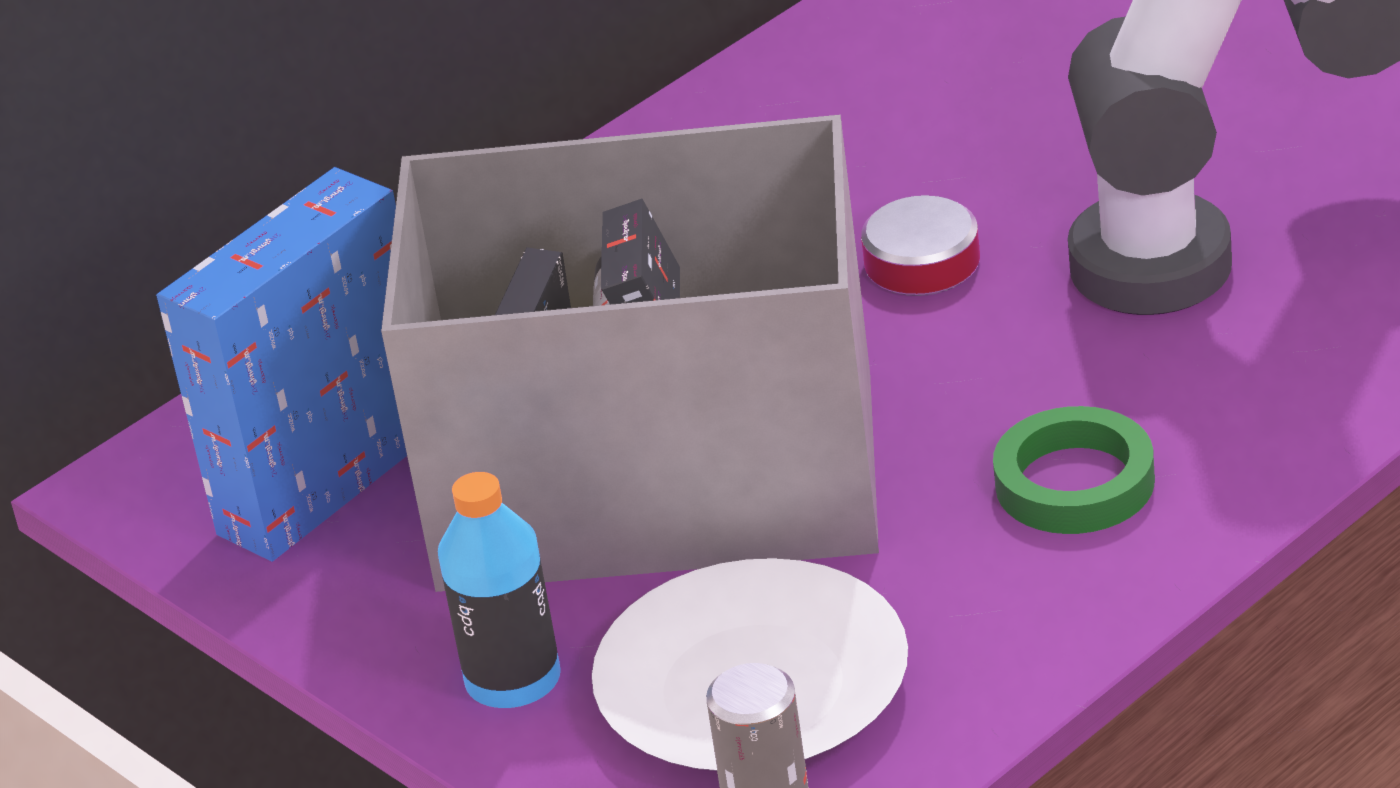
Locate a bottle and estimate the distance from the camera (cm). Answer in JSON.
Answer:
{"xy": [497, 598], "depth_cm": 248.1}

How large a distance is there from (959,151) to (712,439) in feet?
1.680

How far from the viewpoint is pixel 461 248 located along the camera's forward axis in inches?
106.49

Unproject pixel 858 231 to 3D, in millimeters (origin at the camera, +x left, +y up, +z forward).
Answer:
(-118, 121, 2915)

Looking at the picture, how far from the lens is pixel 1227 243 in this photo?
2.795m

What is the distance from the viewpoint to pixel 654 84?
3.215m

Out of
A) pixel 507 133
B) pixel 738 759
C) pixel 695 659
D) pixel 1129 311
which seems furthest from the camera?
pixel 507 133

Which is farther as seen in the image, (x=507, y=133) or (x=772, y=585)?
(x=507, y=133)

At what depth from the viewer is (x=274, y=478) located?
2658 millimetres

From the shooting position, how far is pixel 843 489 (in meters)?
2.584

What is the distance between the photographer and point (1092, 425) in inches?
104.91

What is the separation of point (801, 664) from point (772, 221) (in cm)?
33.4

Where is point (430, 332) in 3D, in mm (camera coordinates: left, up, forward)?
(173, 39, 2507)

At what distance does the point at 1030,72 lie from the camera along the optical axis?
10.034ft

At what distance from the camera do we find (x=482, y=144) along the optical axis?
309.7 centimetres

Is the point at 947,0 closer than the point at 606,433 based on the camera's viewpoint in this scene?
No

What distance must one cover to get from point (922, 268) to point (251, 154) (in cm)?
51.4

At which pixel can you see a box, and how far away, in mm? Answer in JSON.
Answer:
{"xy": [290, 363], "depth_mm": 2632}

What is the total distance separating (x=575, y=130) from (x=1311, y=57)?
670 mm
